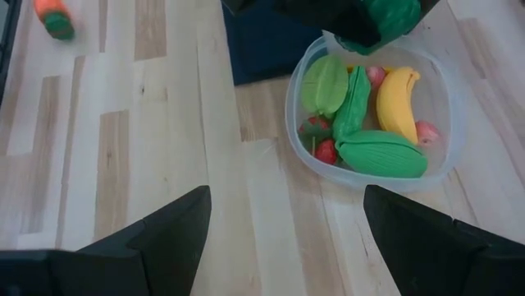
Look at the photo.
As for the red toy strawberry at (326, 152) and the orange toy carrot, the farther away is the orange toy carrot.
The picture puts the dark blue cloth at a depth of 351 millimeters.
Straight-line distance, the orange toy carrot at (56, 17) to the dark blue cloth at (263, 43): 288 millimeters.
